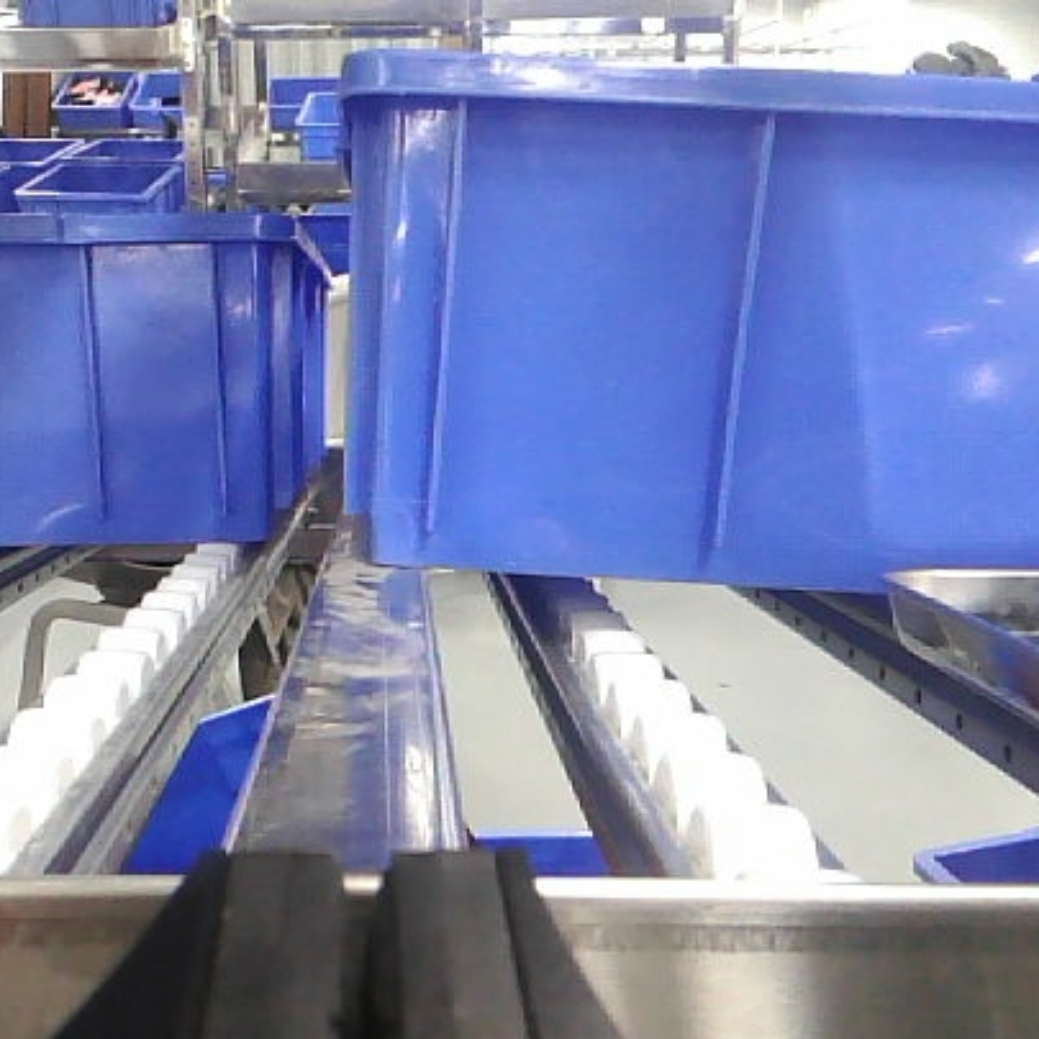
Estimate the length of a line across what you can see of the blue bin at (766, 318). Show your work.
Physical span ≈ 17.4 cm
Edges: (754, 583), (779, 73)
Span in pixels = √((779 − 754)² + (583 − 73)²) = 511 px
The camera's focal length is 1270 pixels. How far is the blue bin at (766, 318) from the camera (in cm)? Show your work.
Distance = focal length × physical span / span in pixels = 1270 × 17.4 / 511 = 43.2 cm
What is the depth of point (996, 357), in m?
0.449
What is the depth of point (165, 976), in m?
0.086
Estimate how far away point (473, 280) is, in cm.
43.6
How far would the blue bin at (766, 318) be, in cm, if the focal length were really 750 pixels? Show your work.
Distance = focal length × physical span / span in pixels = 750 × 17.4 / 511 = 25.5 cm
